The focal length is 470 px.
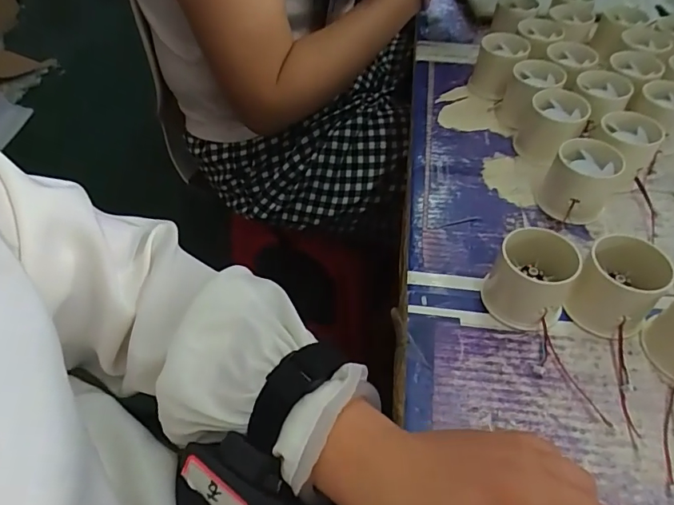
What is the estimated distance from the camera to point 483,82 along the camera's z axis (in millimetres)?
521

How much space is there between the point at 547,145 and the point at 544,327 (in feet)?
0.65

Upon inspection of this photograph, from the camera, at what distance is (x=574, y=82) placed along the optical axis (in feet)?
1.51

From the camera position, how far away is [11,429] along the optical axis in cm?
18.3

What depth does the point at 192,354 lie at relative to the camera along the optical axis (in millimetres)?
271

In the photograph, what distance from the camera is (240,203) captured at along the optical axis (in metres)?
0.68

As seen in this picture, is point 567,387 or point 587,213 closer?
point 567,387

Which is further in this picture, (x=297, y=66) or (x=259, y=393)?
(x=297, y=66)

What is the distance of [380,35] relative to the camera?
1.690ft

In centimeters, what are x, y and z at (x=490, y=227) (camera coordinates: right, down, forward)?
(13.0, -2.1, 39.8)

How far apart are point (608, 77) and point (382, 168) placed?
0.902ft

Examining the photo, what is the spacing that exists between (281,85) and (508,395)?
0.39 metres

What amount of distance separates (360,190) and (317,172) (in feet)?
0.21

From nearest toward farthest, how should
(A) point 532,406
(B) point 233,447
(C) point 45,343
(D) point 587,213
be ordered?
(C) point 45,343, (B) point 233,447, (A) point 532,406, (D) point 587,213

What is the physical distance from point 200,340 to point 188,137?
0.48 m

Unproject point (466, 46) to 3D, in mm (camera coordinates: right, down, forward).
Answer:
(164, -260, 594)

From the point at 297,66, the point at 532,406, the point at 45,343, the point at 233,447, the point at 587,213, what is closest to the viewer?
the point at 45,343

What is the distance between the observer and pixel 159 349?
280 mm

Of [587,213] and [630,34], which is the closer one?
[587,213]

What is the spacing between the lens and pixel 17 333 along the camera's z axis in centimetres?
19.9

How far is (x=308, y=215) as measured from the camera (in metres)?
0.66

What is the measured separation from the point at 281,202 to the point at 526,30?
36.2cm

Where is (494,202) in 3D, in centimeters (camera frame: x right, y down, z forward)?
(13.9, -4.4, 41.5)
